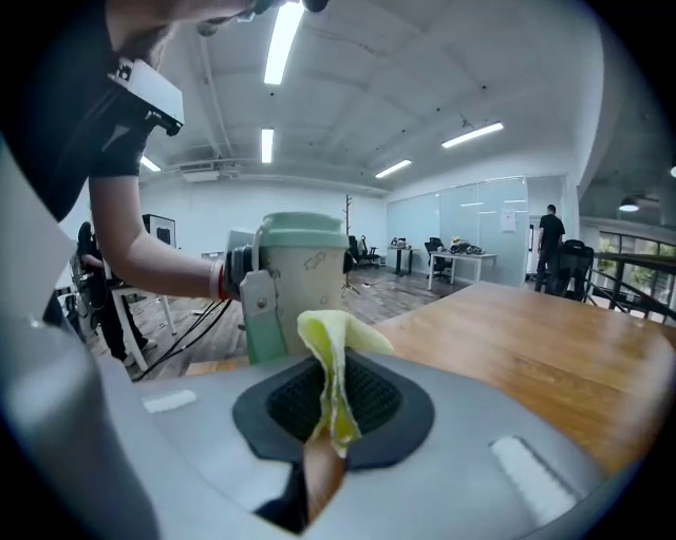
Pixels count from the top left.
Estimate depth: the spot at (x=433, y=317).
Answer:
1.2 feet
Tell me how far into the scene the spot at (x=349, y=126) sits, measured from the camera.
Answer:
9.8 feet
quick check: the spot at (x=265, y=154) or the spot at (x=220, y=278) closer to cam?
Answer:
the spot at (x=220, y=278)
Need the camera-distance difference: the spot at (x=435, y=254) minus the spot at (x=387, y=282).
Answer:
-2.8 feet
